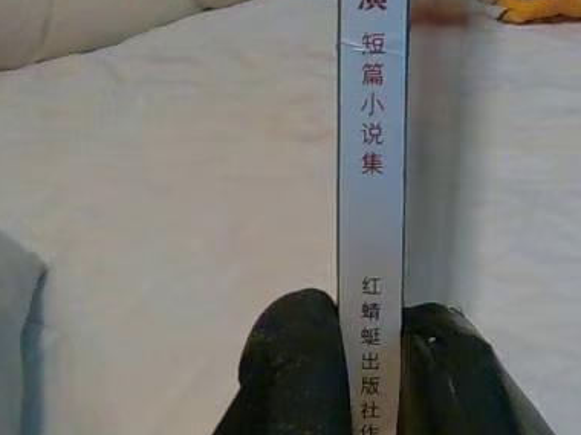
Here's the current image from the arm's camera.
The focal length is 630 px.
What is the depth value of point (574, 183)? 495mm
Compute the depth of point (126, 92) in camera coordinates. 890mm
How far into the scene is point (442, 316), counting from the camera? 79mm
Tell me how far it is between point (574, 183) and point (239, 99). 433mm
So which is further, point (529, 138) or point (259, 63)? point (259, 63)
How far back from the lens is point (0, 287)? 415mm
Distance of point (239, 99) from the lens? 793mm
